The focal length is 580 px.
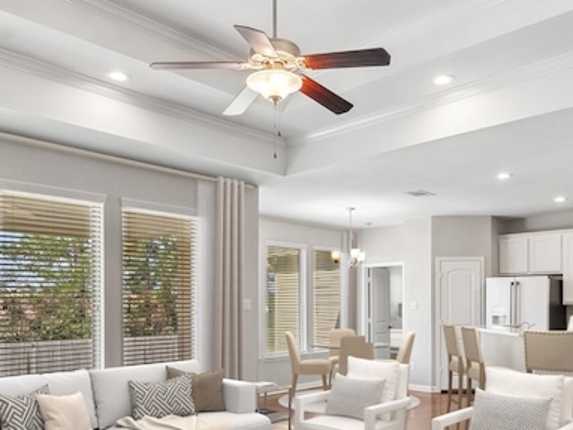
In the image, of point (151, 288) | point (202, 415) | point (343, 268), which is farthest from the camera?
point (343, 268)

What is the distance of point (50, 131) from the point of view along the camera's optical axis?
4502 millimetres

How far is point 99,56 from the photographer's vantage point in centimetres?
396

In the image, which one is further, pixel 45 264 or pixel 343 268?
pixel 343 268

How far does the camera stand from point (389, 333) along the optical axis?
965cm

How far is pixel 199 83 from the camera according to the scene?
14.5 ft

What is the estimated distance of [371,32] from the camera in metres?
3.90

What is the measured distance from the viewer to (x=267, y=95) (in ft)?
9.54

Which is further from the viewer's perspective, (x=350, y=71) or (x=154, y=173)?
(x=154, y=173)

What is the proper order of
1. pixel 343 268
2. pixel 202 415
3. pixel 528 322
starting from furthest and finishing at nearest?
pixel 343 268
pixel 528 322
pixel 202 415

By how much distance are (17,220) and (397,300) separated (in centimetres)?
648

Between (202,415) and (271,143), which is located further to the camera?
(271,143)

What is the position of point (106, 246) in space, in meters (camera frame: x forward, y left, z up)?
(5.03, 1.49, -0.31)

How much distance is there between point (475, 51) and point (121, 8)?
217 cm

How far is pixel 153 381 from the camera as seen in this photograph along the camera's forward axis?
4.36 meters

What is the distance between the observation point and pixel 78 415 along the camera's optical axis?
12.3ft

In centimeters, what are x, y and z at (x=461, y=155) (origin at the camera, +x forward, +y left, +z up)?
(501, -151, 47)

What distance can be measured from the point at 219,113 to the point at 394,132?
1491 millimetres

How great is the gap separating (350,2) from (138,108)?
1.98m

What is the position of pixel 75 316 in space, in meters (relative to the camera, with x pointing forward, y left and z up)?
(4.78, 1.70, -0.86)

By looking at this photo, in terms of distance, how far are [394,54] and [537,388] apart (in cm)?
234

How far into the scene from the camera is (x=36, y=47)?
3956 mm

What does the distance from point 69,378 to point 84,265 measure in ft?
3.70
